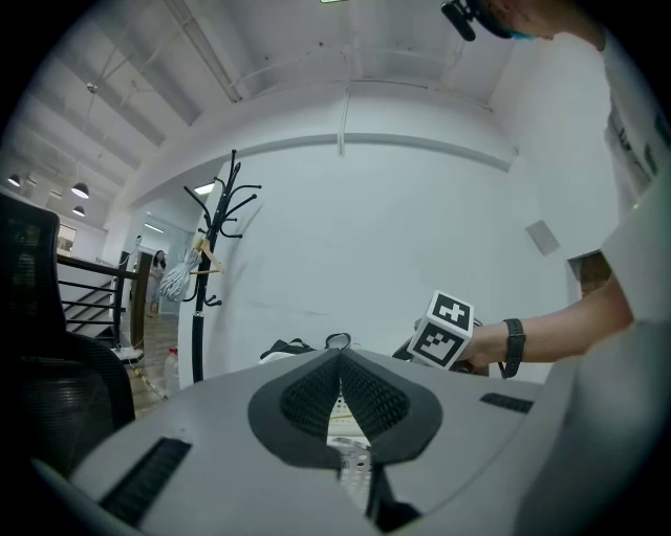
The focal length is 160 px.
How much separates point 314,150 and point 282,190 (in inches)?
14.96

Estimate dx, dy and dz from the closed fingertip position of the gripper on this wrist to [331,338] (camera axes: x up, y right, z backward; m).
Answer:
(-0.260, -0.051, -0.568)

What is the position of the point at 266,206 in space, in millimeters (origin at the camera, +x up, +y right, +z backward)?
(381, -454, -881)

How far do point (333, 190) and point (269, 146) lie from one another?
2.384 ft

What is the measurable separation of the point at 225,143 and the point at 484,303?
2.33 meters

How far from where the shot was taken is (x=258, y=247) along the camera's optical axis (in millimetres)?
829

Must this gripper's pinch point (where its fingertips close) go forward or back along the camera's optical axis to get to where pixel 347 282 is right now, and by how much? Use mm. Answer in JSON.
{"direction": "forward", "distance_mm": 623}

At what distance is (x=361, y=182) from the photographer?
83.9 cm

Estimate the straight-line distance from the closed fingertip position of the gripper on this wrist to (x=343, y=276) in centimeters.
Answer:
63.1

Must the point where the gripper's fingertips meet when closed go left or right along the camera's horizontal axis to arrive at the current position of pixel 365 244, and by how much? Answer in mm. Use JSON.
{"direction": "right", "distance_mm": 108}

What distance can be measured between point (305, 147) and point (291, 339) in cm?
124.2

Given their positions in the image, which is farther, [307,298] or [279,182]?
[279,182]

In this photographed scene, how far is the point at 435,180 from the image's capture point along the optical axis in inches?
31.40

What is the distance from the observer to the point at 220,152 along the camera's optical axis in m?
1.06

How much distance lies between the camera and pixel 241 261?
2.713 ft

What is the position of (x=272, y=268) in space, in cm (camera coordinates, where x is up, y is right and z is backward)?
(0.2, -36.2, -79.2)

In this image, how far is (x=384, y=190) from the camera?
2.667 feet

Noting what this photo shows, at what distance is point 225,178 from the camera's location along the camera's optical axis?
1019mm

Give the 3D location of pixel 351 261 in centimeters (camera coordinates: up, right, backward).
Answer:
(3.7, 4.9, -75.1)

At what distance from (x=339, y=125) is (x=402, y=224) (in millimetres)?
895

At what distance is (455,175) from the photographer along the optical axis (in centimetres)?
79.4

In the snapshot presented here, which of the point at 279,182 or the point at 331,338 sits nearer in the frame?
the point at 331,338

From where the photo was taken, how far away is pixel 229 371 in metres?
0.71

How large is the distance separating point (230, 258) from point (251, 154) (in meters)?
0.90
